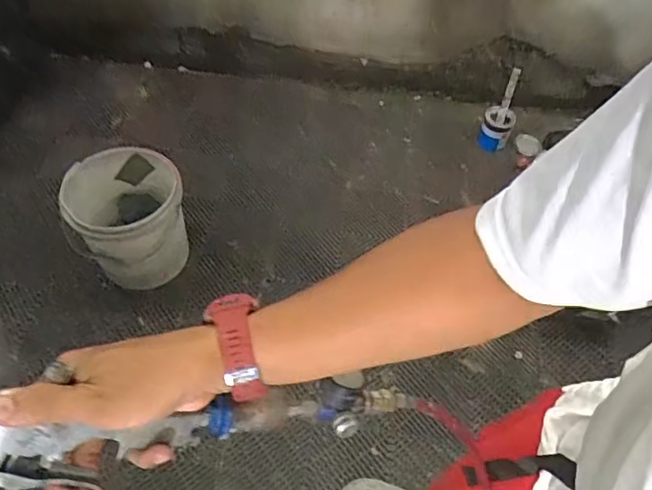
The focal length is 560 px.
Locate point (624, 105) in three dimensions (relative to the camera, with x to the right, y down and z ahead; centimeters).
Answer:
(15.2, -7.1, 28.2)

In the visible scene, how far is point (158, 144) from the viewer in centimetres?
199.0

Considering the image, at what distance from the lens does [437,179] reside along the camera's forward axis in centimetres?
194.9

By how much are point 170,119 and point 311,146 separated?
525mm

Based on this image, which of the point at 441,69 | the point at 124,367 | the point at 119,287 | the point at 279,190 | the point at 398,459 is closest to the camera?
the point at 124,367

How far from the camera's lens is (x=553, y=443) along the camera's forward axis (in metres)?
0.570

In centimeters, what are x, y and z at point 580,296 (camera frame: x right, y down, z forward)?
(15.4, 3.1, 33.5)

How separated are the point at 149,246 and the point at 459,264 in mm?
1182

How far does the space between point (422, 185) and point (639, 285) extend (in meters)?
1.637

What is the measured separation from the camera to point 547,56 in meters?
2.102

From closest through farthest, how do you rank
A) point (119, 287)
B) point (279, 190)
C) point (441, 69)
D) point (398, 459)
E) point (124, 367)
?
point (124, 367)
point (398, 459)
point (119, 287)
point (279, 190)
point (441, 69)

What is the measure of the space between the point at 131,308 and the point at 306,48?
1331 millimetres

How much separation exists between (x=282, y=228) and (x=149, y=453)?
54.31 inches

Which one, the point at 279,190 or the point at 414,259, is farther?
the point at 279,190

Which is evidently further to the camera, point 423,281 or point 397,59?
point 397,59

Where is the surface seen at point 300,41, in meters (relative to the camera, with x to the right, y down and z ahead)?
(-0.105, -0.836, 2.284)

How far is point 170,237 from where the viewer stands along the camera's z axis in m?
1.442

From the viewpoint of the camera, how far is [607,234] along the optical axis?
289 mm

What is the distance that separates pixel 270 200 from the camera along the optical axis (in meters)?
1.780

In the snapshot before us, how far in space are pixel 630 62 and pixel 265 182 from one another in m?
1.436

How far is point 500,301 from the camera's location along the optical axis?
1.285 feet

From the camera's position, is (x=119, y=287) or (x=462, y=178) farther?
(x=462, y=178)

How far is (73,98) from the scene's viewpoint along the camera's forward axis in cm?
187.1
